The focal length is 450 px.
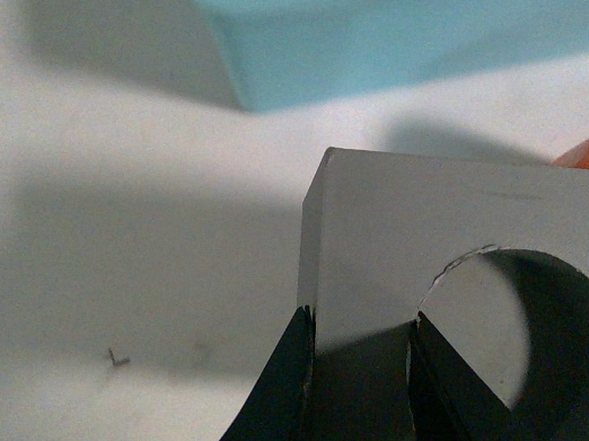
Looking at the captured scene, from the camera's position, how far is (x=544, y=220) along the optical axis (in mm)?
95

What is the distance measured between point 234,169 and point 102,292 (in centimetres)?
9.1

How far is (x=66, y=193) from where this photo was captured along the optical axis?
0.782ft

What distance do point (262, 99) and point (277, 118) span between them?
0.023 m

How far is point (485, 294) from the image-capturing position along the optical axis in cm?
11.0

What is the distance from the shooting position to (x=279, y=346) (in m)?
0.085

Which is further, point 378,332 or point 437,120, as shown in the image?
point 437,120

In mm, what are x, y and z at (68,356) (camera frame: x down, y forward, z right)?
(66, 220, -109)

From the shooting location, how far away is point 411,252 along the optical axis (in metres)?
0.092

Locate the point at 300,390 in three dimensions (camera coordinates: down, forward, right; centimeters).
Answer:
(2.8, 7.5, 0.1)

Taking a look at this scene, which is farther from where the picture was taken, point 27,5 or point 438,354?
point 27,5

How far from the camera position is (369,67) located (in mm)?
217

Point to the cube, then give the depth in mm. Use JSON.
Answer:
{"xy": [398, 246], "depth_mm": 92}

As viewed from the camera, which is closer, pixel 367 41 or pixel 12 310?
pixel 367 41

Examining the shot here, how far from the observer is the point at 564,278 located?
0.101m

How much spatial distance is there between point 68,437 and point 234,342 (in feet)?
0.285

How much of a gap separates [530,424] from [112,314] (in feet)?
0.619

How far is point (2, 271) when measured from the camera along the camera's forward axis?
9.01 inches
